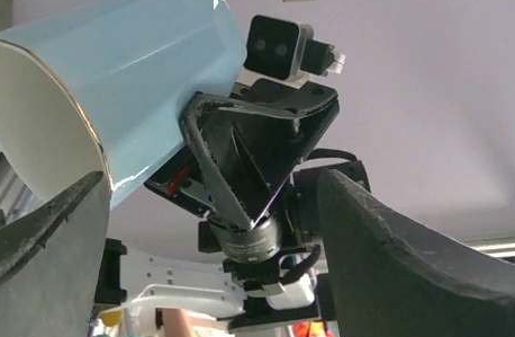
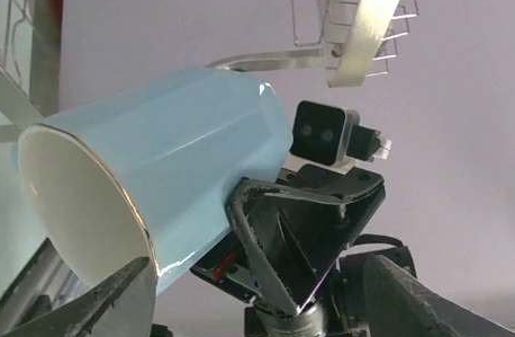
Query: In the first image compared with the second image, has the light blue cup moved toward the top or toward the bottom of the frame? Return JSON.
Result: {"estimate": "toward the top"}
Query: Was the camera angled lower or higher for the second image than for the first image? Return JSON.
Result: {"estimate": "higher"}
